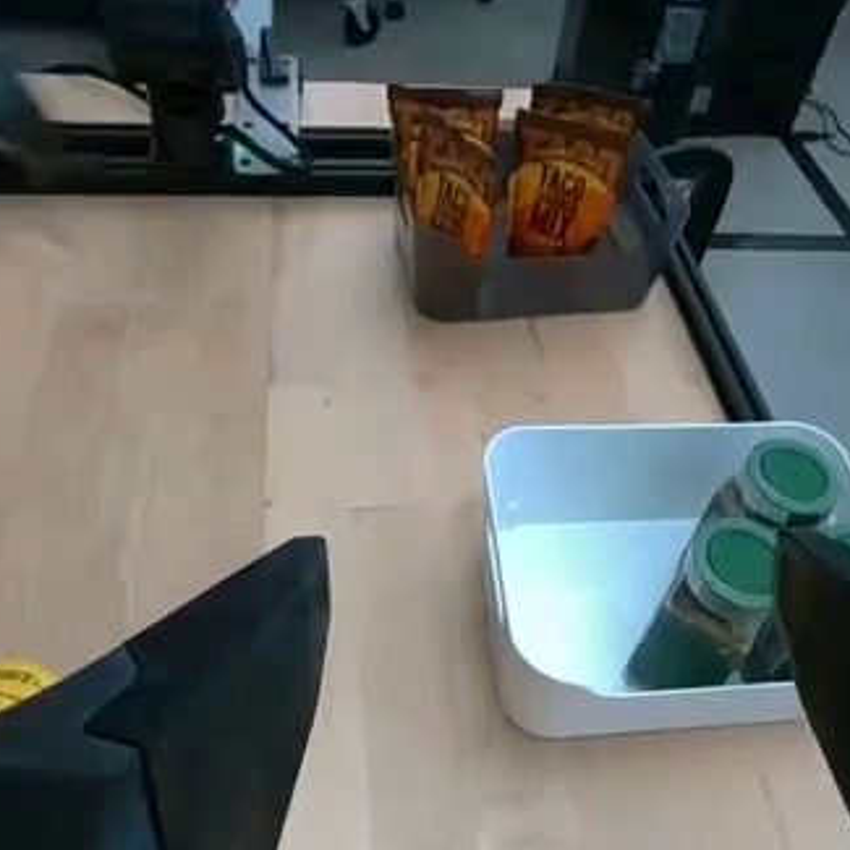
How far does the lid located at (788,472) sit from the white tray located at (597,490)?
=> Approximately 110 mm
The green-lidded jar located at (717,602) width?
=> Approximately 37 mm
